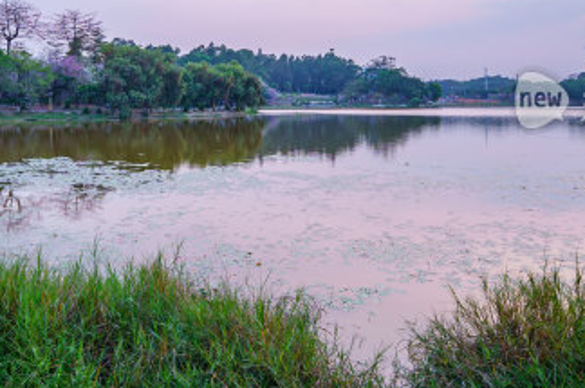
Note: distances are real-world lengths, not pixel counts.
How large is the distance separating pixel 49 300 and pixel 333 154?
20.9 metres

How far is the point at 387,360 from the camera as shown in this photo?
6.25 m

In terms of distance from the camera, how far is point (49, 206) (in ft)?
41.8

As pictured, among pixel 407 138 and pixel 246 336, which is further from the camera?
pixel 407 138

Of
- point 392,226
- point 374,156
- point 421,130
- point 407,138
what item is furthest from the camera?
point 421,130

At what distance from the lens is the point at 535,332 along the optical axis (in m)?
5.64

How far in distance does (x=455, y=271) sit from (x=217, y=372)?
515 centimetres

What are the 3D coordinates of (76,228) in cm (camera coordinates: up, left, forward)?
(-65, 418, 1089)

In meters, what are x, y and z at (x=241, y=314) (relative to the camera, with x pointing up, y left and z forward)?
(-1.06, 0.52, 5.52)

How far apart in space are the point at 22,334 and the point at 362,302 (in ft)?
13.9

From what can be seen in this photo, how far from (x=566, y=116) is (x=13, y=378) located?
225ft

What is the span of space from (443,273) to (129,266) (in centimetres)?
479

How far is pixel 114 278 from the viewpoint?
19.6 feet

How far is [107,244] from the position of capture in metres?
9.78

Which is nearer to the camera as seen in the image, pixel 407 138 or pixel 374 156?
pixel 374 156

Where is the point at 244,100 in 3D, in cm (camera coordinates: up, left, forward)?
(1196, 635, 7234)

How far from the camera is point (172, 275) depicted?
721cm

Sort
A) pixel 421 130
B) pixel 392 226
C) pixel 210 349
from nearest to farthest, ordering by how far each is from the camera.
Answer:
pixel 210 349
pixel 392 226
pixel 421 130

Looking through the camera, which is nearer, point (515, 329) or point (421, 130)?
point (515, 329)

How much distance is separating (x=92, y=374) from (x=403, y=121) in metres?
55.0

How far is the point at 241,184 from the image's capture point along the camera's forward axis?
1673 centimetres

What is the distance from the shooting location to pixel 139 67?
174ft

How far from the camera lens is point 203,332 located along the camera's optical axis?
542 centimetres
